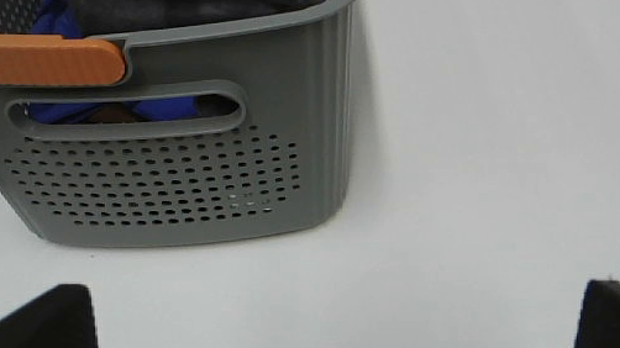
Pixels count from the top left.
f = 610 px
> Before grasping the orange handle at [31, 58], what lateral and vertical alignment move is needed? Answer in cm.
Relative to where the gripper currently aims, the orange handle at [31, 58] lies 13.6 centimeters left and 1.9 centimeters up.
> The distance from the gripper fingertips to the grey perforated basket at [180, 174] is what? Answer in cm.
The gap between the jaw tips and the grey perforated basket at [180, 174] is about 26.1 centimeters.
> What is the remaining forward travel for the fingers to reach the orange handle at [31, 58]? Answer in cm.
The gripper's remaining advance to be level with the orange handle at [31, 58] is 17.8 centimeters.
